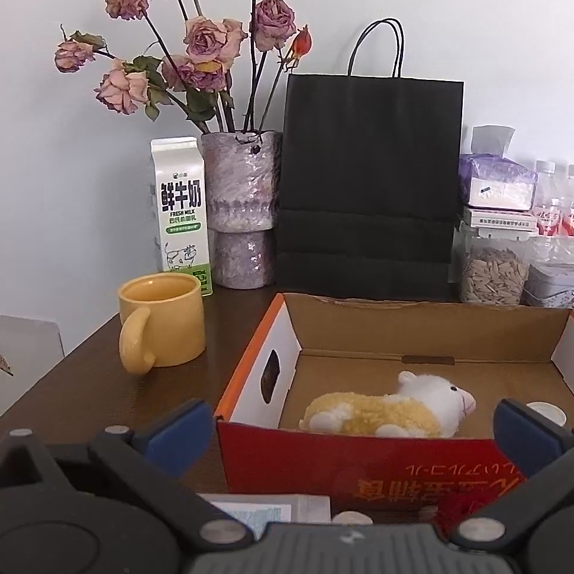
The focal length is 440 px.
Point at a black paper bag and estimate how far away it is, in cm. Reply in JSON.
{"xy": [370, 183], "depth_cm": 60.9}
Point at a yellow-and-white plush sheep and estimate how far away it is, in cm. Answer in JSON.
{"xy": [391, 413], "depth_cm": 29.2}
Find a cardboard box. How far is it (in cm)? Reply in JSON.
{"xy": [415, 470], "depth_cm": 25.4}
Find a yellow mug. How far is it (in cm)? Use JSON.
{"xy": [164, 319], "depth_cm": 41.8}
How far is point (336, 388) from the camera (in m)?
0.42
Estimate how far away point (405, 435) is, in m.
0.27
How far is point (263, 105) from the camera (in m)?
0.65
